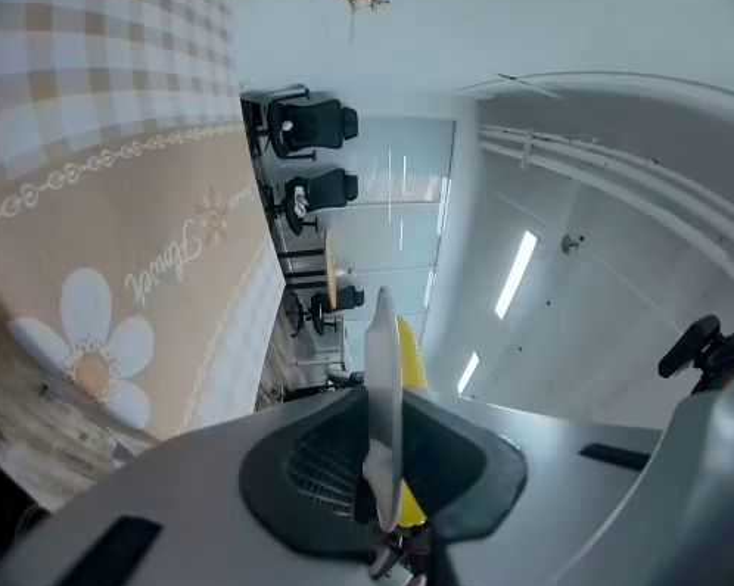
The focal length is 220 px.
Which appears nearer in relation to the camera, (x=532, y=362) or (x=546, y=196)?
(x=546, y=196)

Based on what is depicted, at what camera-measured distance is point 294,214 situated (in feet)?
7.079

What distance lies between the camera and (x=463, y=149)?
2.377m

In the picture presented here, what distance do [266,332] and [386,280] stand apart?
10.131 ft

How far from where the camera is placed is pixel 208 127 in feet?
1.024

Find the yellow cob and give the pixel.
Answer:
(407, 349)

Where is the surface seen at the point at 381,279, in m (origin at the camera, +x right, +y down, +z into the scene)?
(0.226, -0.225, 3.557)

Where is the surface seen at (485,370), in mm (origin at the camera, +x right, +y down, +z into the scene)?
(2492, 1661, 4259)

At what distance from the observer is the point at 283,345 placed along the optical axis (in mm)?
2831

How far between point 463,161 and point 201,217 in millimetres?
3090

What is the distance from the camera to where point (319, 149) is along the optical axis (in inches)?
87.20

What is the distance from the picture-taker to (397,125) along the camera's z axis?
2163 mm

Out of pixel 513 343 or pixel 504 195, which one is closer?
pixel 504 195

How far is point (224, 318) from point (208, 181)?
0.264 metres

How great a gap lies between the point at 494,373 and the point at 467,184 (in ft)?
12.292

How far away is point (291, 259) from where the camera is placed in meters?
2.963

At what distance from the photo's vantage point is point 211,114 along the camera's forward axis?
311 millimetres

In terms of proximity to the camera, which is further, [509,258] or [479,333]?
[479,333]
